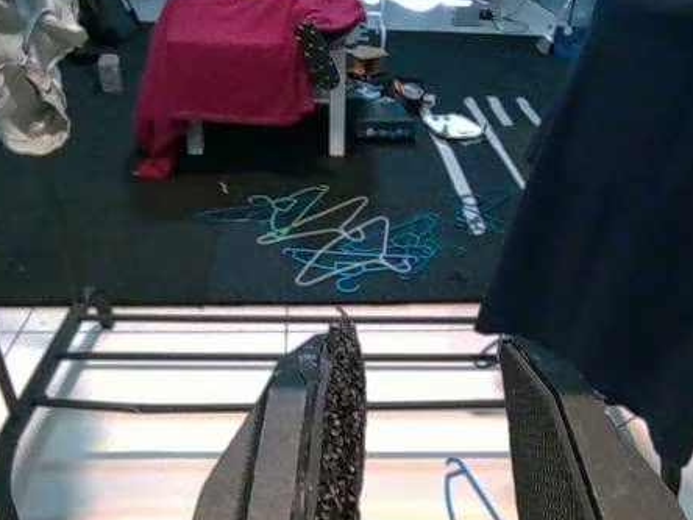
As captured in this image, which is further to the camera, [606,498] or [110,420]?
[110,420]

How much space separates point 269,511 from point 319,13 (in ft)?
5.54

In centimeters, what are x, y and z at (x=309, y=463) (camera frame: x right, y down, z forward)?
(-0.4, 2.4, 7.6)

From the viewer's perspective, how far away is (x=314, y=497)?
0.07 metres

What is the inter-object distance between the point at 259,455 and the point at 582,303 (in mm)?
846

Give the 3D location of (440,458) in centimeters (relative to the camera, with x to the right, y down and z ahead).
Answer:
(15.0, 31.5, 100.1)

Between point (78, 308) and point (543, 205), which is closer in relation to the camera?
point (543, 205)

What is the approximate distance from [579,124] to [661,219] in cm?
14.6

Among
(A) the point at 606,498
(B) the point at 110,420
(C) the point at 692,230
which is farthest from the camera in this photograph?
(B) the point at 110,420

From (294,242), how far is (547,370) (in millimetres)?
1446

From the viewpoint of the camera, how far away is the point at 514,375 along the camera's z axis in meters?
0.10

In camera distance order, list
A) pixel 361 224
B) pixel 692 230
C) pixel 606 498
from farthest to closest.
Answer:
pixel 361 224 > pixel 692 230 > pixel 606 498

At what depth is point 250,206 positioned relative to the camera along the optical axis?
5.487ft

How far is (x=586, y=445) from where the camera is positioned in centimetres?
7.8

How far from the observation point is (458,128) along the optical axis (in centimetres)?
214.8

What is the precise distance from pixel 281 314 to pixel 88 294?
0.37m

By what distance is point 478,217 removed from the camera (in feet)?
5.48

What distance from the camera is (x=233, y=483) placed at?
7.4cm

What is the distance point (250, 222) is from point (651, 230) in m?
1.04

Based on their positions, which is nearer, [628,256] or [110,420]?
[628,256]

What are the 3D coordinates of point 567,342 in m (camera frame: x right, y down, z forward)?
(0.302, 0.114, 0.867)

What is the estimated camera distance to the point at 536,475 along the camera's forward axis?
3.36 inches

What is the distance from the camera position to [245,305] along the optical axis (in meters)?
1.33
